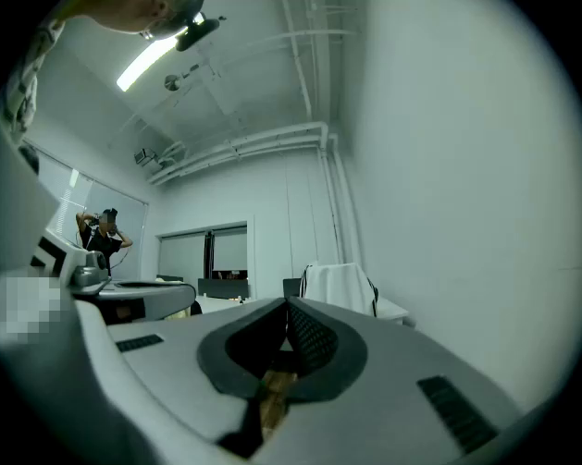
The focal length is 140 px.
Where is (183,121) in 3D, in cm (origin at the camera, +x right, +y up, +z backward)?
(-190.3, 195.8, -168.7)

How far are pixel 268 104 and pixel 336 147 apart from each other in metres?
1.333

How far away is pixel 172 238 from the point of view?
85.32 inches

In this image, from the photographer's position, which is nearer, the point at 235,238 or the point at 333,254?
the point at 333,254

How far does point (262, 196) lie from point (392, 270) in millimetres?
1788

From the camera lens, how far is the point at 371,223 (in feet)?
5.092

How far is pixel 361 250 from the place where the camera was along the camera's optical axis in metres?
1.523

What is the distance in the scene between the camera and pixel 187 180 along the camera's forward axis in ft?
7.437

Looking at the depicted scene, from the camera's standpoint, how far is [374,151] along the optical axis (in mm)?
1193

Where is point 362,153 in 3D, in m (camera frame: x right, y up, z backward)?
(0.879, 0.967, -1.472)

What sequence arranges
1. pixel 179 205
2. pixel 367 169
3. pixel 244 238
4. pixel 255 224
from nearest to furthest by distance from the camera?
pixel 367 169 < pixel 255 224 < pixel 244 238 < pixel 179 205

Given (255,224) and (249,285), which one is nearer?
(249,285)

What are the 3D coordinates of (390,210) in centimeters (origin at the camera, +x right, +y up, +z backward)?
(92.2, 20.4, -113.3)

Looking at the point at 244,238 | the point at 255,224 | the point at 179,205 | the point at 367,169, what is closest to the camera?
the point at 367,169

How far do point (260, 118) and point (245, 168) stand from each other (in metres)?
0.986

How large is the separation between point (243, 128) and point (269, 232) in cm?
186.7

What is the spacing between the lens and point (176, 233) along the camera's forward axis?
81.91 inches

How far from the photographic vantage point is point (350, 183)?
172.1cm

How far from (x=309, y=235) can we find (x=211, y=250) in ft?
4.984

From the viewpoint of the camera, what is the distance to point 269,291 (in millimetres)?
1588

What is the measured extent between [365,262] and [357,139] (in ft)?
5.083

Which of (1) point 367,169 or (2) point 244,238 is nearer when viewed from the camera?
(1) point 367,169

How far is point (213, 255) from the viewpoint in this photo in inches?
78.89
